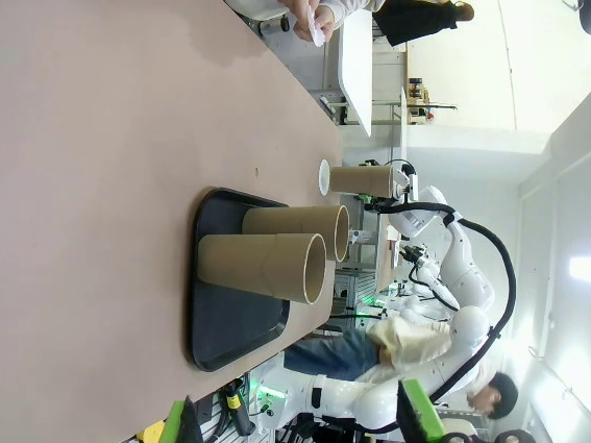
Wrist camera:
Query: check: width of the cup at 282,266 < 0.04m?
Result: no
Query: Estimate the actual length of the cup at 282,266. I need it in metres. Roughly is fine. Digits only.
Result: 0.17
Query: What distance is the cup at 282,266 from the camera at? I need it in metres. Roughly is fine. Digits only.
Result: 0.43
